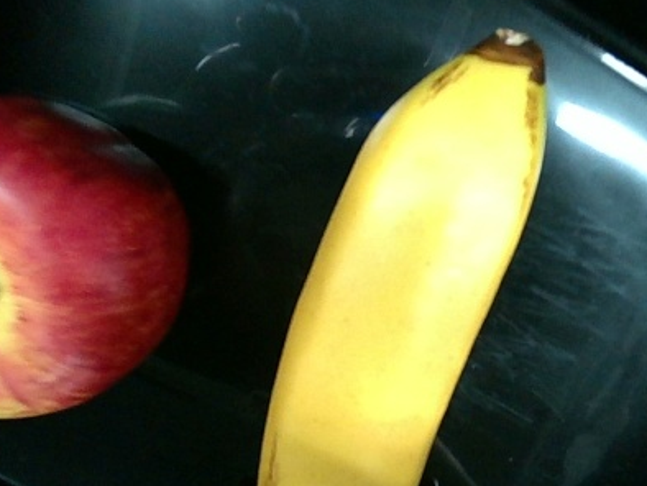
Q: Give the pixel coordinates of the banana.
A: x=394, y=389
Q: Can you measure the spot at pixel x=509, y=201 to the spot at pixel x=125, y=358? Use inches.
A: Approximately 3.5 in.
